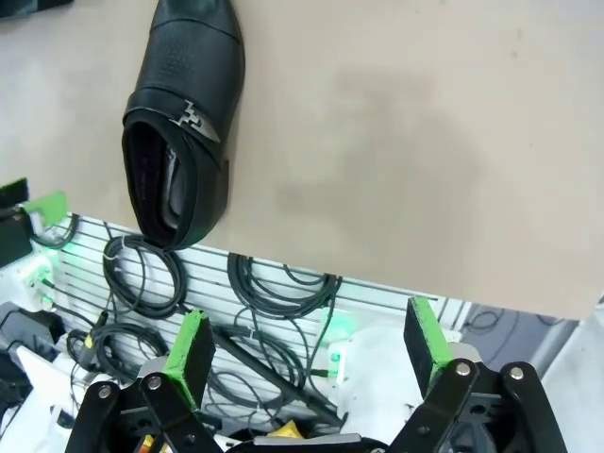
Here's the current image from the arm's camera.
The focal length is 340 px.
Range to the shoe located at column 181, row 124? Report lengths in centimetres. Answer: Approximately 24.8 cm.
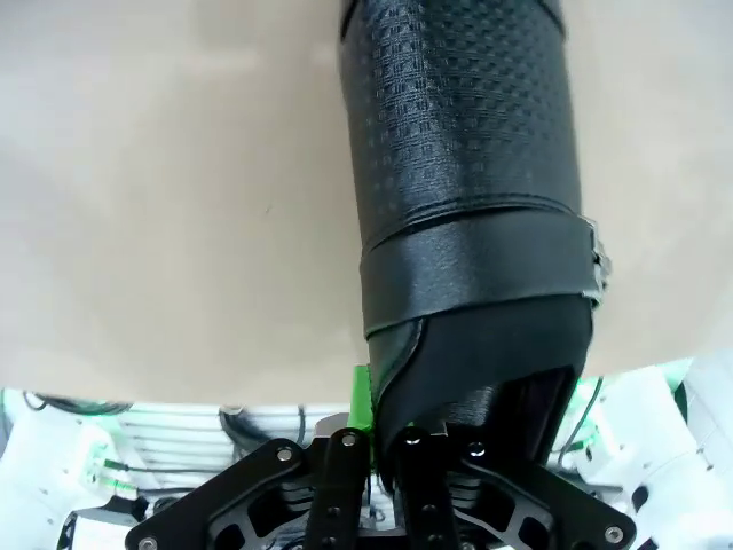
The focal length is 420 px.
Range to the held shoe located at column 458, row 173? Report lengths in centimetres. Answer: Approximately 9.4 cm.
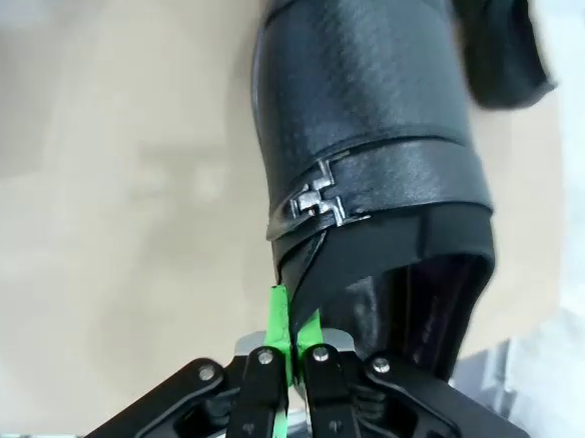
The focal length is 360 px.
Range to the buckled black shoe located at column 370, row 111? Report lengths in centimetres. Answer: Approximately 11.1 cm.
